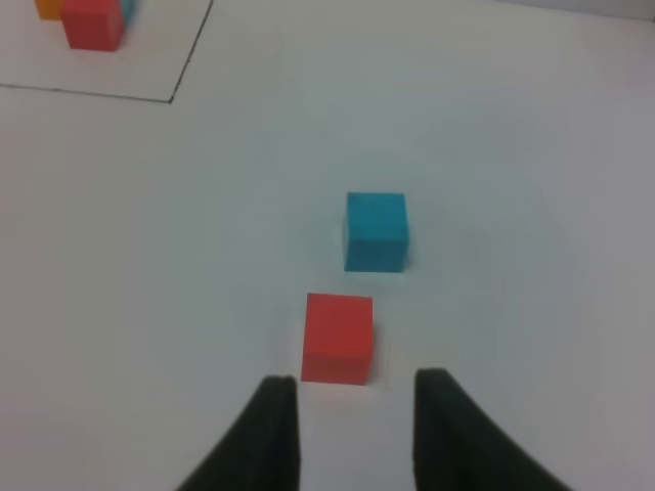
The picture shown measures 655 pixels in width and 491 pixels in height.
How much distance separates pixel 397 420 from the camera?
37.4cm

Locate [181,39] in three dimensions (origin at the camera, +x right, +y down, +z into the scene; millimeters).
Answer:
(-138, -193, 585)

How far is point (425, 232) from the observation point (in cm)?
46.7

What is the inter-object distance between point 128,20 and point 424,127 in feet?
0.981

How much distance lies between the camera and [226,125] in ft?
1.707

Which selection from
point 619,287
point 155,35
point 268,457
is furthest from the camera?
point 155,35

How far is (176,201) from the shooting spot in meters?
0.465

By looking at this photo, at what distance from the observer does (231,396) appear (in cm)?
37.4

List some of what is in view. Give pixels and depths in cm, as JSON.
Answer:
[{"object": "loose red cube", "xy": [338, 339], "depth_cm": 36.2}, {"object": "loose cyan-blue cube", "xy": [376, 231], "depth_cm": 41.0}]

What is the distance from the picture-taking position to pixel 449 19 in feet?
2.124

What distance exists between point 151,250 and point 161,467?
5.99 inches

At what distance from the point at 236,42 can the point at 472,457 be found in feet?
1.845

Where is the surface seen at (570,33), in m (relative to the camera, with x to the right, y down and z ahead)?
(0.249, -0.221, 0.651)

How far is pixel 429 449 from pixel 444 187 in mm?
409

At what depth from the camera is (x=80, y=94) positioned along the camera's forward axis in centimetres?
52.6

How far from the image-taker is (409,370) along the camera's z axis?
395 millimetres

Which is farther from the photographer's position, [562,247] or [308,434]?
[562,247]

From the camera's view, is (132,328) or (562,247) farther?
(562,247)
